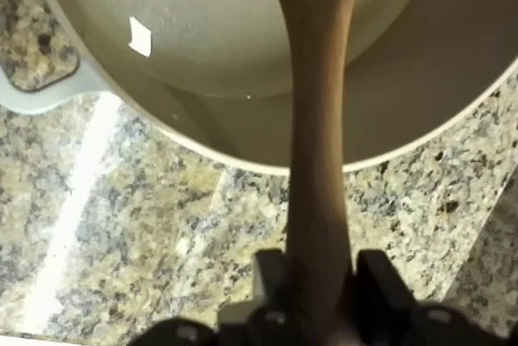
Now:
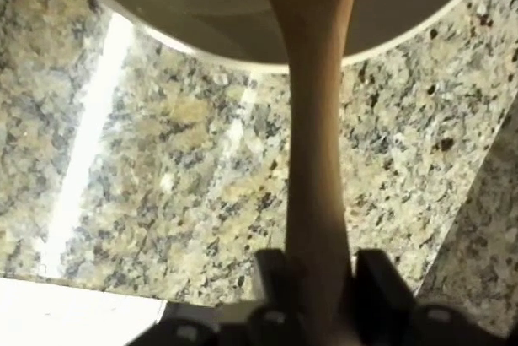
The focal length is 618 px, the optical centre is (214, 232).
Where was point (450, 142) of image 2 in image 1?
[454, 204]
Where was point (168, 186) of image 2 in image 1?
[184, 249]
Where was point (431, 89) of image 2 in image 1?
[439, 156]
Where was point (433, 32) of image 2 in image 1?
hidden
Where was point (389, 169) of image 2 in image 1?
[396, 230]
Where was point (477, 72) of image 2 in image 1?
[483, 140]
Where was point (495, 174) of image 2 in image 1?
[497, 235]
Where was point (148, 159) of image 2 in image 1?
[166, 226]
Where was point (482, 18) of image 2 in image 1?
hidden
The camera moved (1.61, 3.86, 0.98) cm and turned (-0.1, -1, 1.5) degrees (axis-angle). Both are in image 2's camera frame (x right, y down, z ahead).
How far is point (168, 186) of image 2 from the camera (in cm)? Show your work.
Match in image 1: (184, 249)
Lens distortion: small
Without the rotation = (184, 249) rotated by (0.1, 1, -1.5) degrees = (195, 249)
Disparity in y = 249 - 186 = 63 px
Pixels from centre = 249 - 232 = 17 px
Depth = (focal length × move down - pixels from centre × move ahead) / disparity = (618 × 3.86 - 17 × 0.98) / 63 = (2385.48 - 16.66) / 63 = 2368.82 / 63 = 37.6 cm
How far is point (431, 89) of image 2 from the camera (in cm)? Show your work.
Match in image 1: (439, 156)
Lens distortion: small
Without the rotation = (439, 156) rotated by (0.1, 1, -1.5) degrees = (449, 148)
Disparity in y = 148 - 89 = 59 px
Pixels from centre = 148 - 232 = -84 px
Depth = (focal length × move down - pixels from centre × move ahead) / disparity = (618 × 3.86 - (-84) × 0.98) / 59 = (2385.48 - (-82.32)) / 59 = 2467.8 / 59 = 41.8 cm
